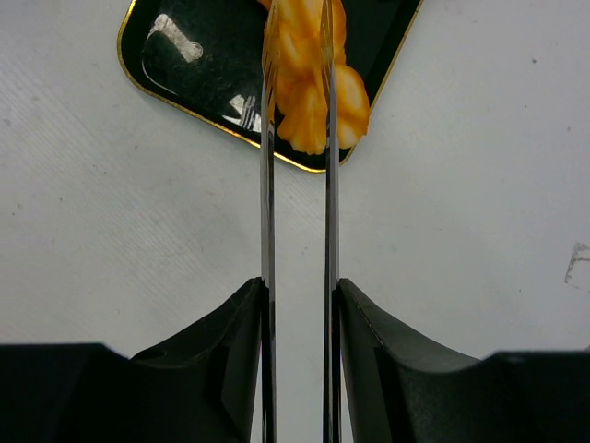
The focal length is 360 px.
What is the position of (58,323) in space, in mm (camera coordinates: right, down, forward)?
(-187, 74, 275)

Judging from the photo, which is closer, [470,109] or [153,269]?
[153,269]

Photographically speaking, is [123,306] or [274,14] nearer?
[274,14]

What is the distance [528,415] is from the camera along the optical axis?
3.3 centimetres

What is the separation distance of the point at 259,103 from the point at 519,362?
27.4 cm

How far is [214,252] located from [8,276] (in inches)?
5.84

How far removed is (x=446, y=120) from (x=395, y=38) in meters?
0.085

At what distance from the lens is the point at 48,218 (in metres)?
0.263

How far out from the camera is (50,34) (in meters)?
0.247

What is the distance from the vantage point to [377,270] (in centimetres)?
32.6

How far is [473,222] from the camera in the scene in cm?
34.1

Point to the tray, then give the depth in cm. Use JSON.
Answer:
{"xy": [184, 65], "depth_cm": 26.5}

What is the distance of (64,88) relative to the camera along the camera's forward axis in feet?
0.832

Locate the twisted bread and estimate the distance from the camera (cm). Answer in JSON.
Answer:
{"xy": [304, 74], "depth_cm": 25.6}

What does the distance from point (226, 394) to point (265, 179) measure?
226 mm

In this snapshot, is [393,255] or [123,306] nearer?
[123,306]

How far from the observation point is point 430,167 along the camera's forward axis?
32.3cm

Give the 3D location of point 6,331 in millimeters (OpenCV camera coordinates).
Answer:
(-221, 78, 268)

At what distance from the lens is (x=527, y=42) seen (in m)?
0.325
